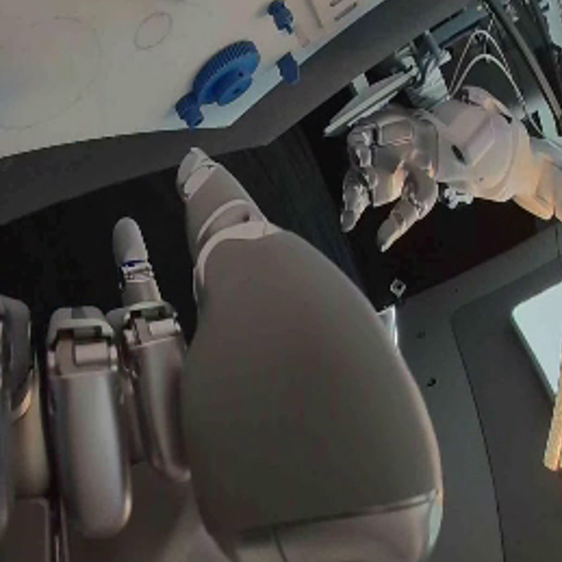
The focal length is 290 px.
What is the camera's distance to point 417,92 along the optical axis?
1.470 metres

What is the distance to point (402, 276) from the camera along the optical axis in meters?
2.956

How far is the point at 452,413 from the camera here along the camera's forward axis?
1753 mm

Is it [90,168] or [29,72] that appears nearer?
[29,72]

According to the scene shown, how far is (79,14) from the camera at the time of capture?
0.080m

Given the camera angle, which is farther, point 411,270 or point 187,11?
point 411,270

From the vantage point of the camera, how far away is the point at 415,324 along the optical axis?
8.714ft

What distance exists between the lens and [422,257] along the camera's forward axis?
2.856 m

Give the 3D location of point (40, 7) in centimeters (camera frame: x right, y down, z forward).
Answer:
(-8.1, -8.2, 6.3)

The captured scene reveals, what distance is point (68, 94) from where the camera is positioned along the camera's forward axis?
0.116m

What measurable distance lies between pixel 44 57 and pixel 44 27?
1.6cm

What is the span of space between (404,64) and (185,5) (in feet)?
5.617

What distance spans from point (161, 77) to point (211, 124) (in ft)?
0.530

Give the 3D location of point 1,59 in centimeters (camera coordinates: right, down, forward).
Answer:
(-10.3, -7.2, 6.5)

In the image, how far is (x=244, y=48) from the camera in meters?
0.195

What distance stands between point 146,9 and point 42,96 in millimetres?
64

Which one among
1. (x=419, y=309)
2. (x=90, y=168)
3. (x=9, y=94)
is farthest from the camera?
(x=419, y=309)

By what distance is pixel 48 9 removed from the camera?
0.067 meters

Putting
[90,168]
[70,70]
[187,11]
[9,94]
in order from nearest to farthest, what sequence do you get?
[9,94] → [70,70] → [187,11] → [90,168]

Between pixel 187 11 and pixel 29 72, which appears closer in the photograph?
pixel 29 72

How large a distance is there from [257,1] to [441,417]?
2.139 m

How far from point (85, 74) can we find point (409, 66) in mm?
1760

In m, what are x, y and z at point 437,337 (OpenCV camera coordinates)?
(1.351, 0.374, 2.371)
